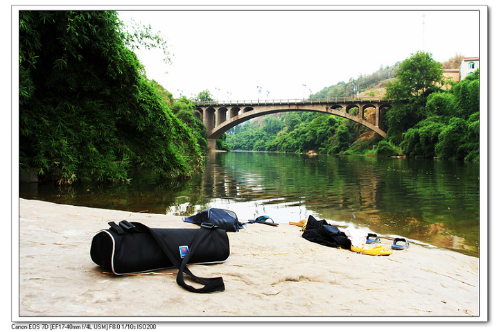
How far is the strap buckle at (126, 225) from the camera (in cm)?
184.6
